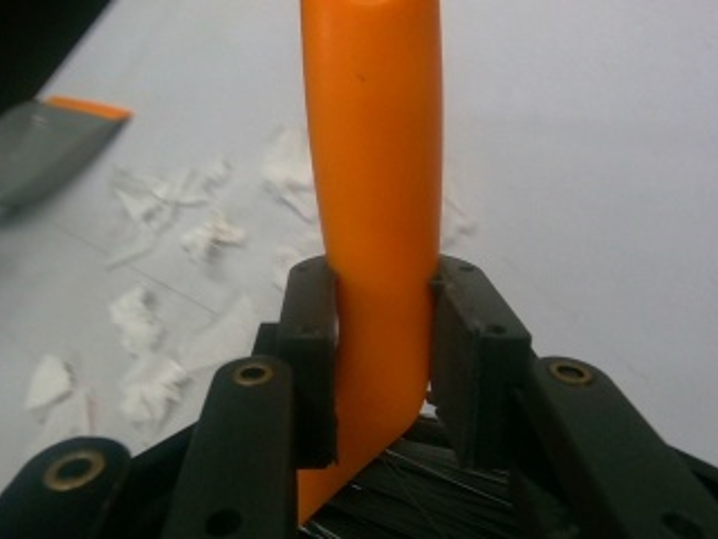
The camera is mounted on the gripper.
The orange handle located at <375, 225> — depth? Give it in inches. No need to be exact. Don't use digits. four inches
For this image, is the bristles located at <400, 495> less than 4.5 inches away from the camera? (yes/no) no
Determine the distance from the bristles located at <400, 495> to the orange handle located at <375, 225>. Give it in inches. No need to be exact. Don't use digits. six inches
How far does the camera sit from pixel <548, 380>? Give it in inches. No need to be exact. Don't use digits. three inches
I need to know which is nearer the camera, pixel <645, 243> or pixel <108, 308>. pixel <645, 243>
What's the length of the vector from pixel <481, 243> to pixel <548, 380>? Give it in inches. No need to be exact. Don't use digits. seven inches
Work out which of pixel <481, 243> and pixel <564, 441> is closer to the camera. pixel <564, 441>
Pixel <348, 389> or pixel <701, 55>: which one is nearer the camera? pixel <348, 389>
